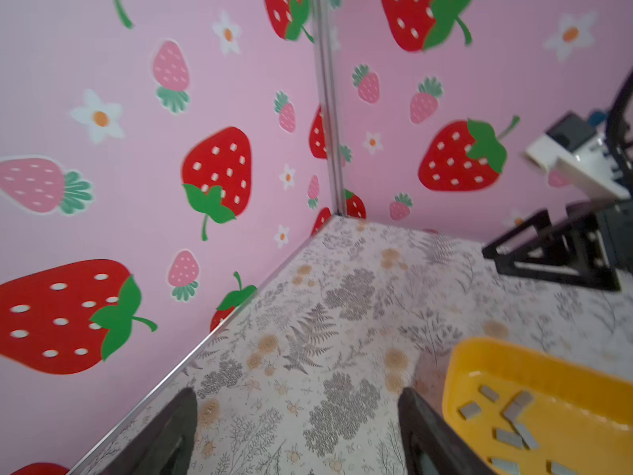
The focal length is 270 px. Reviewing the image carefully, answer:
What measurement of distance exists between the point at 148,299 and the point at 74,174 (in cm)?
21.7

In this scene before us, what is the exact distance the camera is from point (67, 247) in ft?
1.16

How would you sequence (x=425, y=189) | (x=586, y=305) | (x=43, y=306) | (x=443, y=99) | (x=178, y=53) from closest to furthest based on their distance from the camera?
(x=43, y=306), (x=178, y=53), (x=586, y=305), (x=443, y=99), (x=425, y=189)

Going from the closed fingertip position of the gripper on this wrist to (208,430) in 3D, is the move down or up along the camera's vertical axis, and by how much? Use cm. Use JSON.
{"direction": "down", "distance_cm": 23.2}

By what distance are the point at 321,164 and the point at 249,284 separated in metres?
0.40

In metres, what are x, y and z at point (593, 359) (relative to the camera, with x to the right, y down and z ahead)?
(0.412, 0.171, 0.418)

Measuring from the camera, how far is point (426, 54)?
0.61 m

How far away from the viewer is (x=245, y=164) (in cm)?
58.7

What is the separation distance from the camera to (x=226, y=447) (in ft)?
1.24

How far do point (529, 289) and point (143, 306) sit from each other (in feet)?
2.38

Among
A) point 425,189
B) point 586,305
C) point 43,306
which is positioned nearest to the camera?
point 43,306

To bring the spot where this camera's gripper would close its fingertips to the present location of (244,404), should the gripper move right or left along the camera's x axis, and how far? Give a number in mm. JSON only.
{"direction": "left", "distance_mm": 114}

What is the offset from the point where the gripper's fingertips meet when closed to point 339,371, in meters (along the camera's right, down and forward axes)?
(0.045, 0.162, 0.361)

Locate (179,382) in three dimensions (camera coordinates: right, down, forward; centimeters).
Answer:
(-25.9, 25.6, 47.4)

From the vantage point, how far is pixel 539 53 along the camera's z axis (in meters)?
0.52

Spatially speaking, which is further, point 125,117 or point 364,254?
point 364,254

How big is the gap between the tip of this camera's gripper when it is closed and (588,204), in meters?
0.31

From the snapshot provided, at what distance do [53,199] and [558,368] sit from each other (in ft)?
2.30

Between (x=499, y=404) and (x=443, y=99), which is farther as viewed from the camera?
(x=443, y=99)

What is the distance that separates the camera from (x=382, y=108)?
71.1 centimetres

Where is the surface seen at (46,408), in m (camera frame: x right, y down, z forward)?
(-0.400, 0.236, 0.355)

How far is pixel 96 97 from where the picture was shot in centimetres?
35.8

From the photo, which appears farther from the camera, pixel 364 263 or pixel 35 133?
pixel 364 263

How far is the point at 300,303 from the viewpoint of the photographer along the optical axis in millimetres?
592

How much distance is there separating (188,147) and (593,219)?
538 mm

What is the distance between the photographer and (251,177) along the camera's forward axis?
0.61m

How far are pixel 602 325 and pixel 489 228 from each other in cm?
28.9
